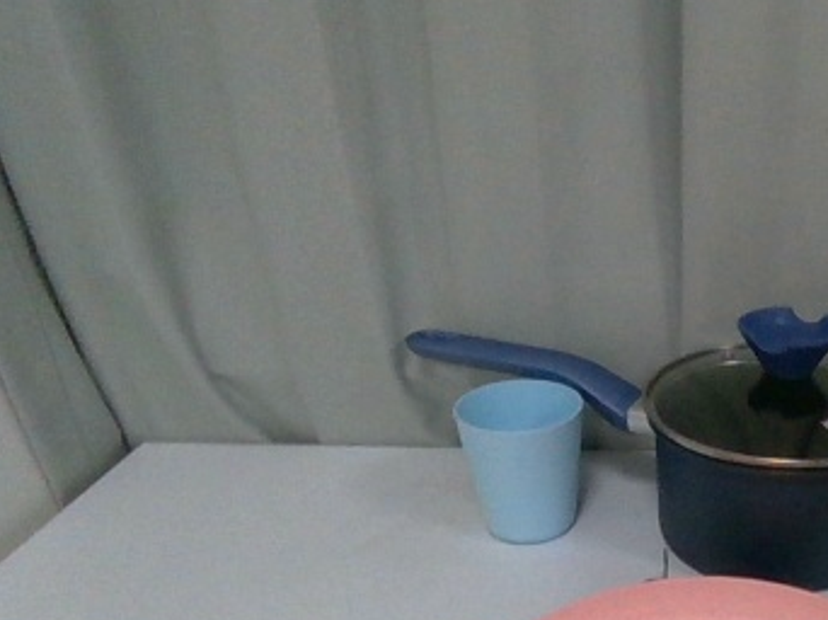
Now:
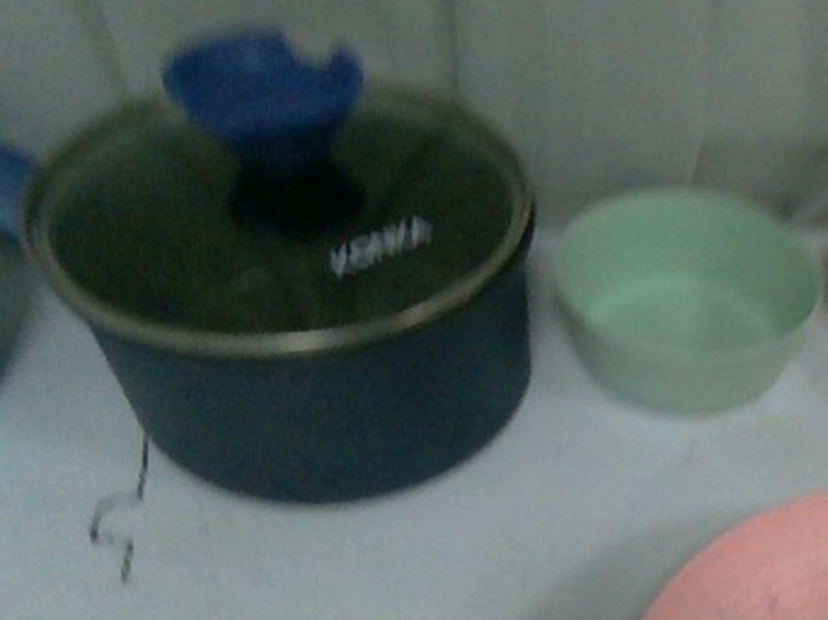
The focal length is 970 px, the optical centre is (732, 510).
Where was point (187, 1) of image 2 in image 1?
[729, 299]
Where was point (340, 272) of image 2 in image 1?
[826, 425]
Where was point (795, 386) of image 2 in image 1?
out of view
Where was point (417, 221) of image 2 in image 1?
out of view
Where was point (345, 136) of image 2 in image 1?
[816, 368]
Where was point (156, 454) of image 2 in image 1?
[673, 557]
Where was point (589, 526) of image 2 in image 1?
out of view
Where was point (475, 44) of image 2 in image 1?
out of view
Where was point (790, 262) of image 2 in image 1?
out of view
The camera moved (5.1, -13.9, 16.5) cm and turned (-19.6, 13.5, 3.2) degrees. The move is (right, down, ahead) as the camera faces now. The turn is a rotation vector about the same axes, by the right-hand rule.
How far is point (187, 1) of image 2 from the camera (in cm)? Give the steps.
Match in image 1: (729, 299)
Lens distortion: small
Corrected for the turn = (729, 299) rotated by (19.6, -13.5, -3.2) degrees = (450, -102)
Shift in x = 450 − 187 = 263 px
Pixels from centre = 450 − 732 = -282 px
Depth = (focal length × move right − pixels from centre × move ahead) / shift = (970 × 5.1 − (-282) × 16.5) / 263 = (4947 − (-4653)) / 263 = 9600 / 263 = 36.5 cm
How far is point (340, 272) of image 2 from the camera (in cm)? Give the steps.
Match in image 1: (826, 425)
Lens distortion: small
Corrected for the turn = (826, 425) rotated by (19.6, -13.5, -3.2) degrees = (576, 64)
Shift in x = 576 − 340 = 236 px
Pixels from centre = 576 − 732 = -156 px
Depth = (focal length × move right − pixels from centre × move ahead) / shift = (970 × 5.1 − (-156) × 16.5) / 236 = (4947 − (-2574)) / 236 = 7521 / 236 = 31.9 cm
